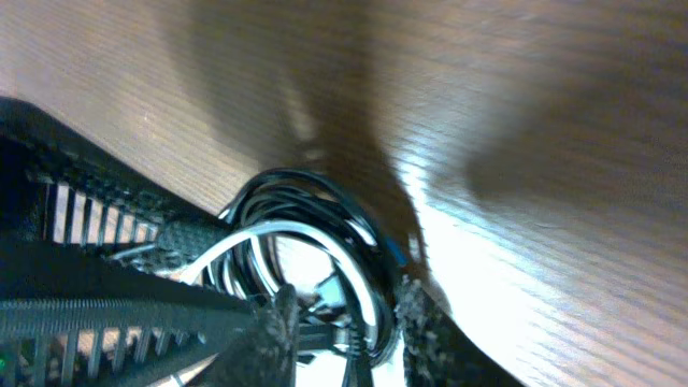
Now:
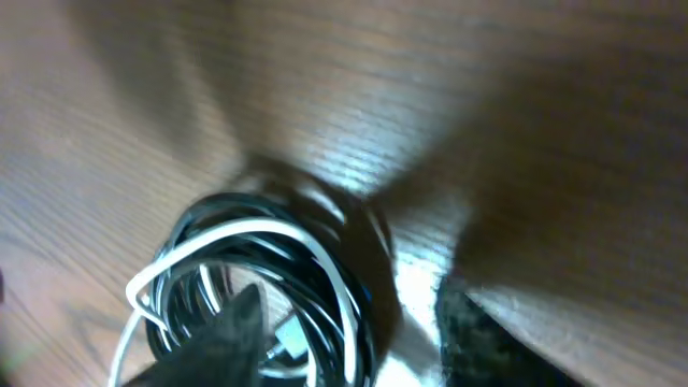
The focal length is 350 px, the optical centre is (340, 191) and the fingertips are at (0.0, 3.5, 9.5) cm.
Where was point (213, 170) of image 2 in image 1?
[281, 143]
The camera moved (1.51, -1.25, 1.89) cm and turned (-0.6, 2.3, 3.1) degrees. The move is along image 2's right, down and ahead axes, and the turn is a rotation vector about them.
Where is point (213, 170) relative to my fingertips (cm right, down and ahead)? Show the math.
In image 1: (281, 143)
Lens distortion: small
With the camera's turn undone = (281, 143) rotated by (0.6, -2.3, -3.1) degrees = (264, 143)
Parallax in x = 264 - 213 = 51 px
Pixels from centre = 264 - 340 = -76 px
Depth = (focal length × move right - pixels from centre × move ahead) / parallax = (350 × 1.51 - (-76) × 1.89) / 51 = (528.5 - (-143.64)) / 51 = 672.14 / 51 = 13.2 cm
Right of the camera = (x - centre x) × depth / focal length = (213 - 340) × 13.2 / 350 = -4.8 cm
Down from the camera = (y - centre y) × depth / focal length = (170 - 191) × 13.2 / 350 = -0.8 cm
Offset = (right, down, depth) - fingertips = (-4.8, -0.8, 13.2) - (0.0, 3.5, 9.5) = (-4.8, -4.3, 3.7) cm
Between the fingers? no
